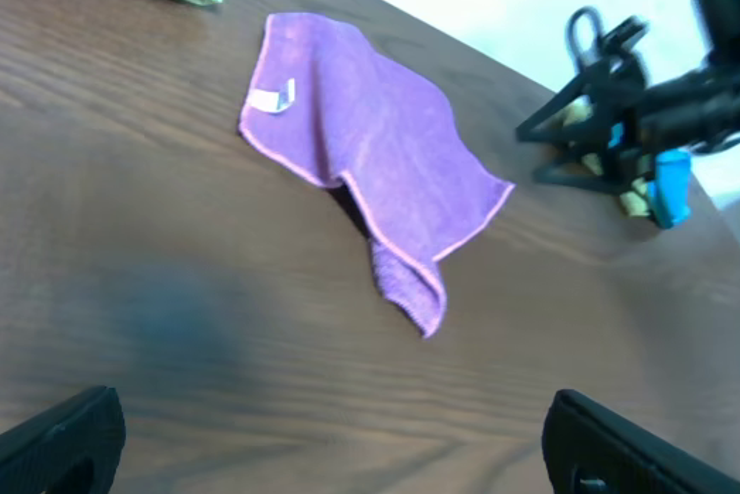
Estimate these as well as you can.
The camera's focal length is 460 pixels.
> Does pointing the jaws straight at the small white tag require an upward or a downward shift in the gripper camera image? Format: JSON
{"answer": "up"}
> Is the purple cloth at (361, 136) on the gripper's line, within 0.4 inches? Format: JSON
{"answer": false}
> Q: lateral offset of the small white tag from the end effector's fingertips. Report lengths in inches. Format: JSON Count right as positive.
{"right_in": -1.8}
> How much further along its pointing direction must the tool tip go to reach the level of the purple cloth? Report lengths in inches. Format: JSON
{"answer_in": 11.0}
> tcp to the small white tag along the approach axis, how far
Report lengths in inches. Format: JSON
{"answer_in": 12.0}
